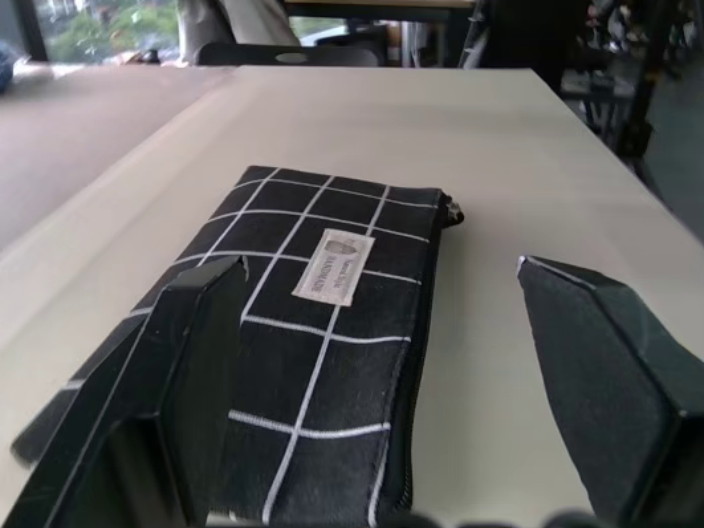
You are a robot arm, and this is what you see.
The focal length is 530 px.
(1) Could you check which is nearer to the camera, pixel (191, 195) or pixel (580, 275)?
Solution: I'd say pixel (580, 275).
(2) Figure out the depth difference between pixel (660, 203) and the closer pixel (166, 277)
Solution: It's 10.6 centimeters farther away.
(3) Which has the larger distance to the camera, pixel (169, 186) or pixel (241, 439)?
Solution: My answer is pixel (169, 186).
